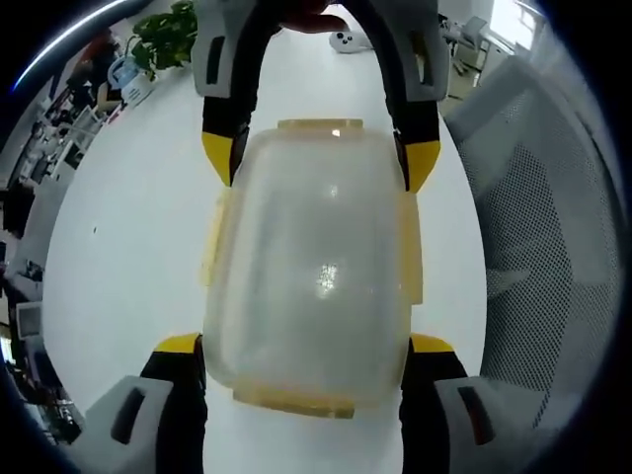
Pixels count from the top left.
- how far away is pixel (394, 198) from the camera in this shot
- 0.134 metres
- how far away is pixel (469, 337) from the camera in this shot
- 0.136 metres
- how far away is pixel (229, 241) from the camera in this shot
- 0.134 metres
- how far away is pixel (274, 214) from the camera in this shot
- 0.141 metres
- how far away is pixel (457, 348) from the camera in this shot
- 0.135 metres
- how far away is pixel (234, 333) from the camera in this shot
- 0.114 metres
